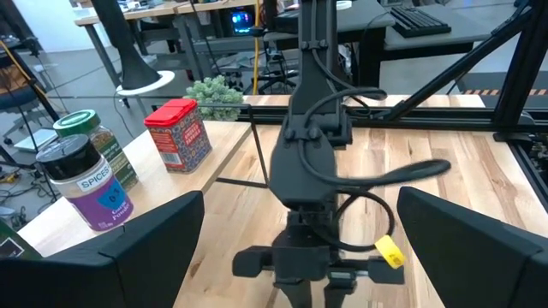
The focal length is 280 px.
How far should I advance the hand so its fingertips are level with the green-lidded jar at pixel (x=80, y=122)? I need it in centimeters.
approximately 20.0 centimeters
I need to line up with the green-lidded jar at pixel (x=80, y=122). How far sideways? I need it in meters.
left by 0.227 meters
